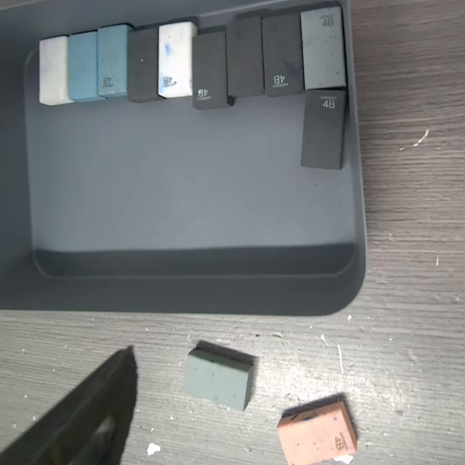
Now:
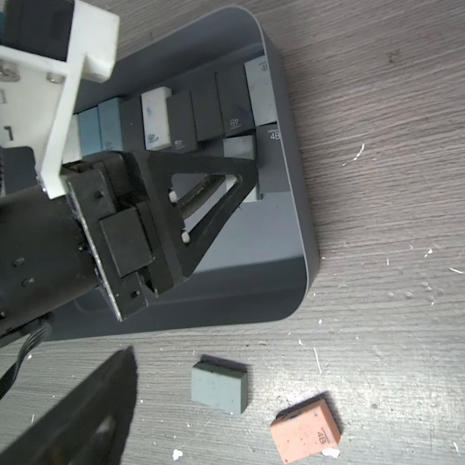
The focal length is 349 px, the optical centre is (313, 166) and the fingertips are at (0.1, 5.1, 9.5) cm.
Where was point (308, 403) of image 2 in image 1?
[324, 404]
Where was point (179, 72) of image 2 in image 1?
[209, 9]
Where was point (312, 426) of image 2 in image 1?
[329, 430]
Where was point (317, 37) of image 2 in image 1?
out of view
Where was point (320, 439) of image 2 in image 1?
[336, 445]
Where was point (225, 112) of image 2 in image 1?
[269, 66]
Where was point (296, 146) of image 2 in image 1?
[357, 119]
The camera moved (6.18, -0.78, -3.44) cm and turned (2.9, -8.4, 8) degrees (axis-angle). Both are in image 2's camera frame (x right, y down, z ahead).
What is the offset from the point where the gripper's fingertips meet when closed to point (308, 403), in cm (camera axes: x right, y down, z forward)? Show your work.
In image 1: (324, 404)
Lens distortion: small
With the camera's turn undone = (324, 404) rotated by (-2.9, 8.4, -8) degrees = (414, 429)
Disparity in x = 414 - 308 = 106 px
Pixels from centre = 414 - 313 = 101 px
Depth = (focal length × move right - pixels from centre × move ahead) / disparity = (349 × 6.18 - 101 × (-3.44)) / 106 = (2156.82 - (-347.44)) / 106 = 2504.26 / 106 = 23.6 cm
Right of the camera ≈ -0.3 cm
Down from the camera ≈ 14.9 cm
Offset = (right, down, depth) - fingertips = (-0.3, 14.9, 23.6) - (0.1, 5.1, 9.5) = (-0.4, 9.8, 14.1) cm
If I closed now, would that point be between the fingertips? no
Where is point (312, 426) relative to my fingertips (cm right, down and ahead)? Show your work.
In image 1: (329, 430)
Lens distortion: small
With the camera's turn undone = (329, 430) rotated by (-2.9, 8.4, -8) degrees = (423, 458)
Disparity in x = 423 - 312 = 111 px
Pixels from centre = 423 - 313 = 110 px
Depth = (focal length × move right - pixels from centre × move ahead) / disparity = (349 × 6.18 - 110 × (-3.44)) / 111 = (2156.82 - (-378.4)) / 111 = 2535.22 / 111 = 22.8 cm
Right of the camera ≈ 0.0 cm
Down from the camera ≈ 15.8 cm
Offset = (right, down, depth) - fingertips = (0.0, 15.8, 22.8) - (0.1, 5.1, 9.5) = (-0.1, 10.7, 13.3) cm
If I closed now, would that point be between the fingertips? no
